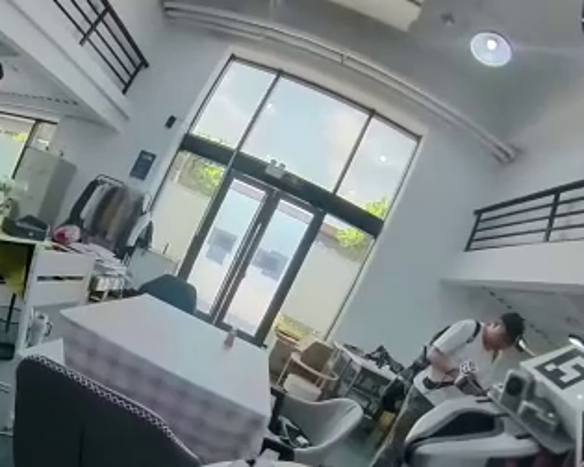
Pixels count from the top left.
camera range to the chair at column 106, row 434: 0.3 m
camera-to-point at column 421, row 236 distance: 4.4 m
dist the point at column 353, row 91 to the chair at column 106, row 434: 5.6 m
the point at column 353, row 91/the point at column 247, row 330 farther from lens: the point at column 353, row 91
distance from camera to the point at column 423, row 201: 4.6 m
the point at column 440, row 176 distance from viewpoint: 4.7 m
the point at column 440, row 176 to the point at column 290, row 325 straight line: 3.5 m
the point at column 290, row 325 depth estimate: 4.2 m
